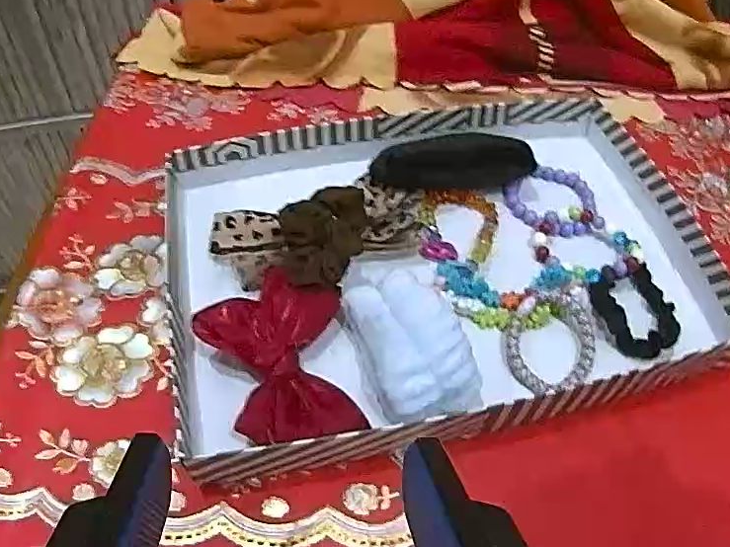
Query: Which direction, left or right as seen by the camera, moves the red bow horizontally farther from the black scrunchie at (601,293)?
Result: left
Query: Trimming the picture from its right side, which would disappear sooner: the red bow or the black scrunchie at (601,293)?
Result: the black scrunchie
